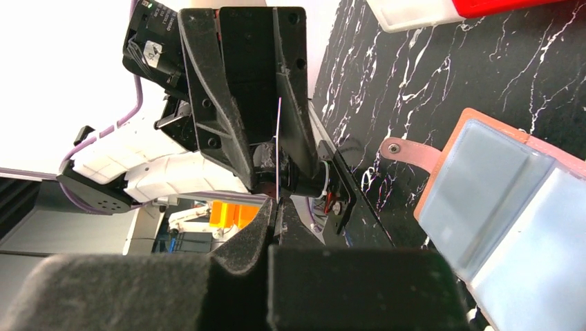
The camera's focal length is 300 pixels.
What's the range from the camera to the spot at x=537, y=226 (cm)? about 15.8 centimeters
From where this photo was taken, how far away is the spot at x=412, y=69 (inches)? about 12.4 inches
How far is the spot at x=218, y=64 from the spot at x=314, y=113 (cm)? about 48.0 centimeters
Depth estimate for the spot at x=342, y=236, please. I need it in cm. about 42.0 centimeters
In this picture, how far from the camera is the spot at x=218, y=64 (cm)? about 19.2 centimeters
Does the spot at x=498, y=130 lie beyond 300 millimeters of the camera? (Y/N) N
